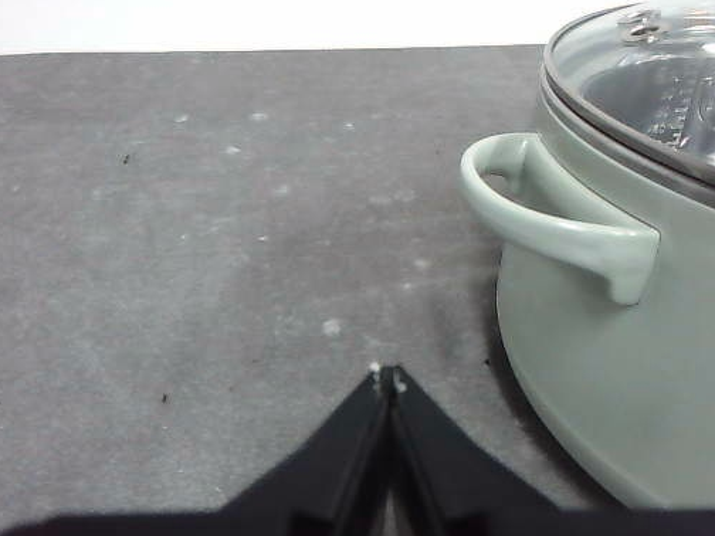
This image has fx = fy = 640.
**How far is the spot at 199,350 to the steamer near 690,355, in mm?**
My estimate is 220 millimeters.

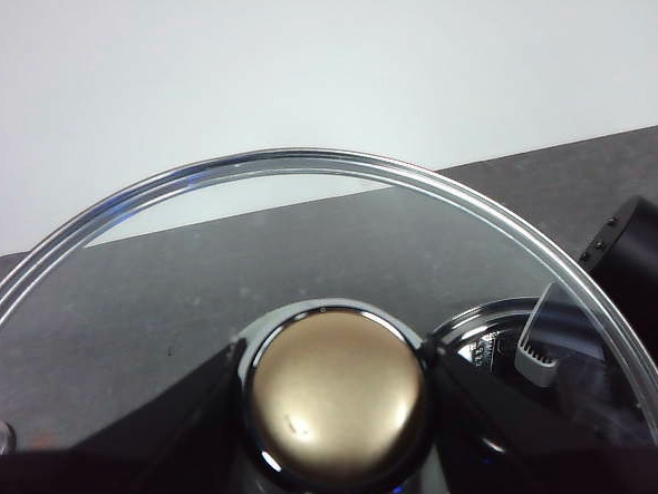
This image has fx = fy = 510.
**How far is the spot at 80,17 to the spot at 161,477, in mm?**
My estimate is 735 millimeters.

